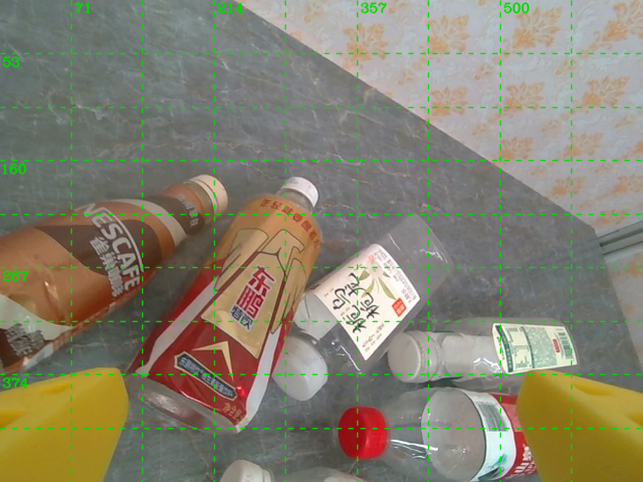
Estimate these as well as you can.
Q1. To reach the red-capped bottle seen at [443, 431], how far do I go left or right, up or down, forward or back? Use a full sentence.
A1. In the end effector's own frame, reaching the red-capped bottle seen at [443, 431] takes a move of 3.4 inches to the right, 6.7 inches down and 4.9 inches forward.

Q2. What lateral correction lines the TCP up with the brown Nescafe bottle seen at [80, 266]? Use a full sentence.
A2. To line the gripper up with the brown Nescafe bottle seen at [80, 266], it needs to move 4.4 inches to the left.

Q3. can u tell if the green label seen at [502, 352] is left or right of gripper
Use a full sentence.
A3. Aligning the TCP with the green label seen at [502, 352] requires a shift to the right.

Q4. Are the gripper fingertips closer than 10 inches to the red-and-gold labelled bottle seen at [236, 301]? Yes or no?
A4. yes

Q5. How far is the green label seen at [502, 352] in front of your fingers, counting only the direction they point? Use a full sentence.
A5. The green label seen at [502, 352] lies ahead of the gripper tips, along the gripper axis, by 7.5 inches.

